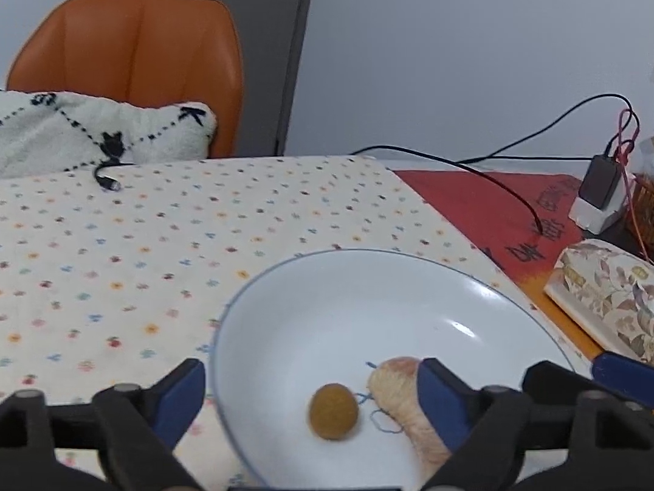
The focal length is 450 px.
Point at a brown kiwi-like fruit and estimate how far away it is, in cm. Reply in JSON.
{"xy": [333, 409], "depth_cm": 20.5}
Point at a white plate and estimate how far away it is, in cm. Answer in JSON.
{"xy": [316, 320], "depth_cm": 26.6}
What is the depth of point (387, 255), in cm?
29.6
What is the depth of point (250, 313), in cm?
23.6
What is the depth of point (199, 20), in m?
0.733
